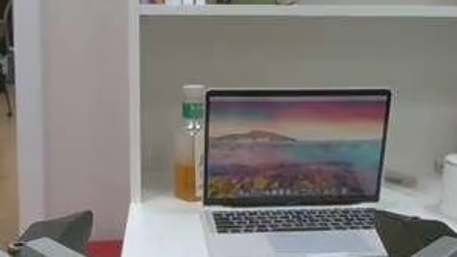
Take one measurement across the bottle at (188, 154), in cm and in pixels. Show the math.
Actual size: about 20.4 cm
Edge pixels: (187, 200), (192, 85)
Size in pixels = sqrt((192 - 187)^2 + (200 - 85)^2) = 115 px
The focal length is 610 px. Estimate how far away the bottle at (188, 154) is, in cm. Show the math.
Distance from the camera = focal length * actual size / size in pixels = 610 * 20.4 / 115 = 108.2 cm
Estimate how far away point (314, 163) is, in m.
0.993
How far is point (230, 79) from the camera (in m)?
1.295
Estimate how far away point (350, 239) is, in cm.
86.5
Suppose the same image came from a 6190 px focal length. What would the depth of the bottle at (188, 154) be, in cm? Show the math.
Distance from the camera = focal length * actual size / size in pixels = 6190 * 20.4 / 115 = 1098.1 cm
